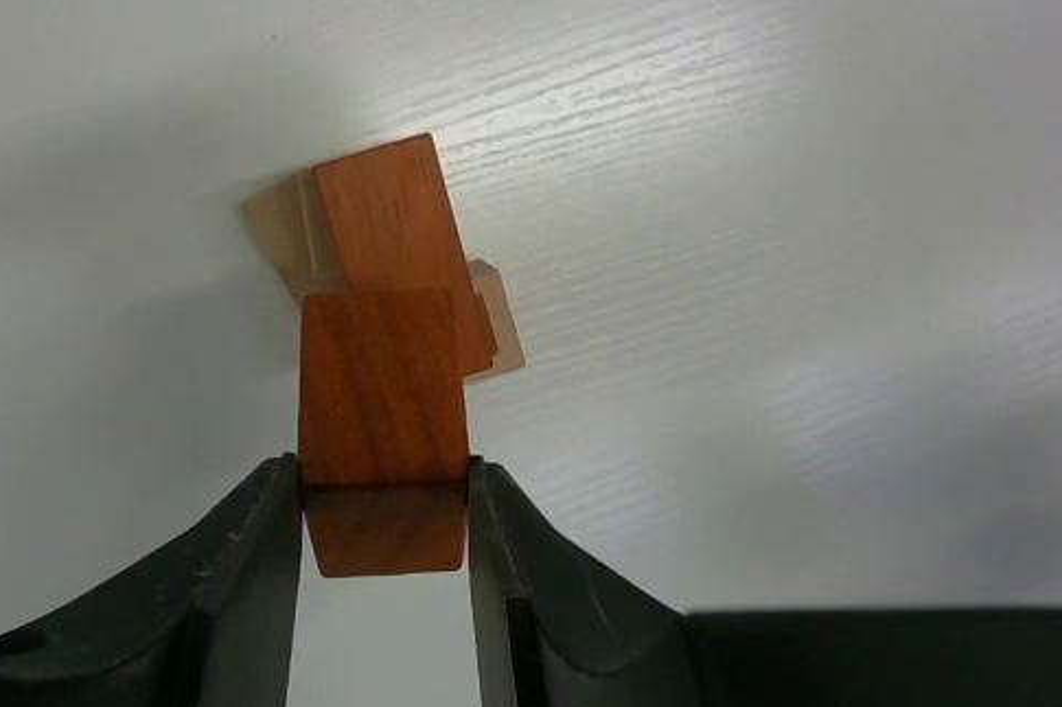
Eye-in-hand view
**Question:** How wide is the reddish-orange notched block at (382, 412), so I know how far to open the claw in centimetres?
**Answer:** Around 2.8 centimeters, I'd say.

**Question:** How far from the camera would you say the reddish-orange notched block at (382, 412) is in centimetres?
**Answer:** That's 15.0 centimeters.

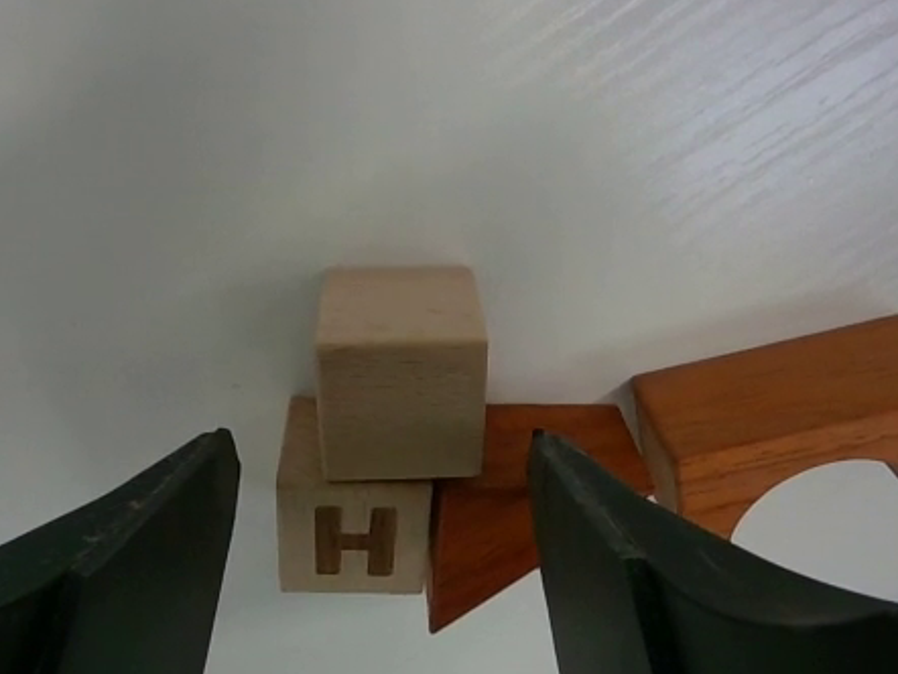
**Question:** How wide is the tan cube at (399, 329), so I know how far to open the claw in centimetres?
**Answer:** Around 2.9 centimeters, I'd say.

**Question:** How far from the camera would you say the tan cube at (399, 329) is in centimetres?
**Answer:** That's 13.8 centimeters.

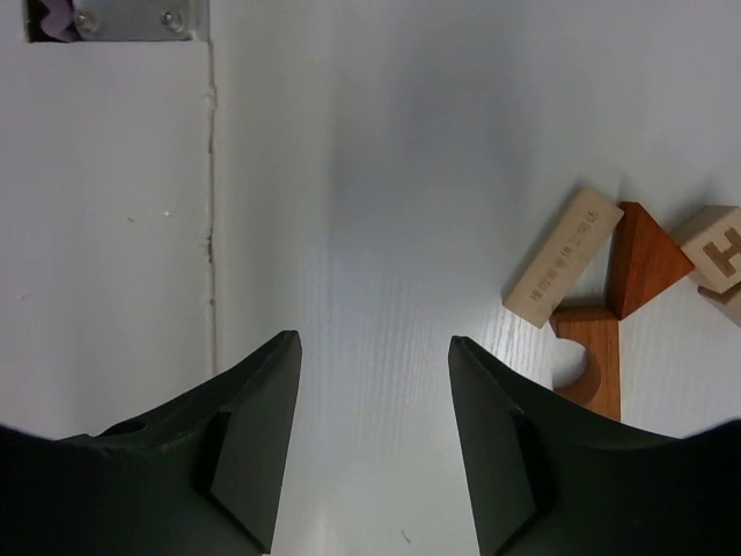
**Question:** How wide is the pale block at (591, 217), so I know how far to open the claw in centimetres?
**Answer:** Around 2.4 centimeters, I'd say.

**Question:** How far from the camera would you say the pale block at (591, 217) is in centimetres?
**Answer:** That's 23.2 centimeters.

